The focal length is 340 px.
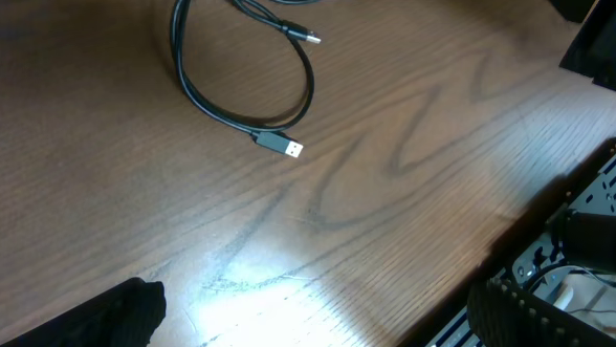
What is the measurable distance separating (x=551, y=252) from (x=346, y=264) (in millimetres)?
261

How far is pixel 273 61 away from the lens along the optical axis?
29.3 cm

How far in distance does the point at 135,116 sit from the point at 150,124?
0.011m

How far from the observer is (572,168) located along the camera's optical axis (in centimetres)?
44.2

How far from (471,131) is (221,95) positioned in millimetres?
272

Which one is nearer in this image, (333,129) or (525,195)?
(333,129)

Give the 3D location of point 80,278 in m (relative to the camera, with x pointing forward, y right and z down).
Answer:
(0.241, -0.160, 0.073)

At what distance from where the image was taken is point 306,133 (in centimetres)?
30.3

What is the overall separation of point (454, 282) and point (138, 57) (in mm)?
368

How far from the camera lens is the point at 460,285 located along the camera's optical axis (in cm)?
36.8

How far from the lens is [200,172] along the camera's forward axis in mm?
270

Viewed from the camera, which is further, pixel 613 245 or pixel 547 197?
pixel 547 197

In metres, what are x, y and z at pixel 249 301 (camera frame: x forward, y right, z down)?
(0.284, -0.048, 0.107)

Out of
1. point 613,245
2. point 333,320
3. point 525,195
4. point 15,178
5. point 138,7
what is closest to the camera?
point 15,178

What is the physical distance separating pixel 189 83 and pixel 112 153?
7.5cm

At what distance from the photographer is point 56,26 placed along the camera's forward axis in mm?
237

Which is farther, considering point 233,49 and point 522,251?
point 522,251

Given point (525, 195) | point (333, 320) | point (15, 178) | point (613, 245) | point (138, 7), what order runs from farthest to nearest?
point (525, 195) > point (613, 245) > point (333, 320) > point (138, 7) > point (15, 178)

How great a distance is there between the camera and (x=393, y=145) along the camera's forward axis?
337 mm

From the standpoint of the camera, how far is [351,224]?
319 millimetres

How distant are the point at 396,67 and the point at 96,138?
26.8 centimetres

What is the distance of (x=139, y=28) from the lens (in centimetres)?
25.5

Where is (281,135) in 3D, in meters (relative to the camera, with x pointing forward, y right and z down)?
(0.292, -0.023, -0.032)
